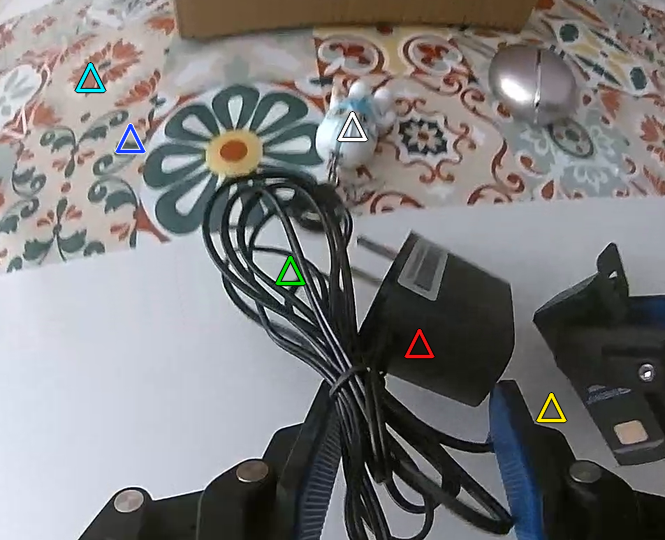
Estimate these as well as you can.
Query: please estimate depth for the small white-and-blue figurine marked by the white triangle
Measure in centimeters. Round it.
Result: 17 centimetres.
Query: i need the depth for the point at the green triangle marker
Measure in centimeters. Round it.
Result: 17 centimetres.
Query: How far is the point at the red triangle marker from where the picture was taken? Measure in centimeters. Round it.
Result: 11 centimetres.
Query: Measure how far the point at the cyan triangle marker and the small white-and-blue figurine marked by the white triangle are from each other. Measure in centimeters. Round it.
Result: 19 centimetres.
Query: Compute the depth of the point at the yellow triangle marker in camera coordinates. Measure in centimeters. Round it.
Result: 14 centimetres.
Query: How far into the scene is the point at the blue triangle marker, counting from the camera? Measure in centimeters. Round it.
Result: 20 centimetres.
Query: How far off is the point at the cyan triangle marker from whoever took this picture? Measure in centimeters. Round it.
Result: 22 centimetres.
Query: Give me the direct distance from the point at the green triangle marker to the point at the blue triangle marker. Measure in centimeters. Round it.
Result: 12 centimetres.
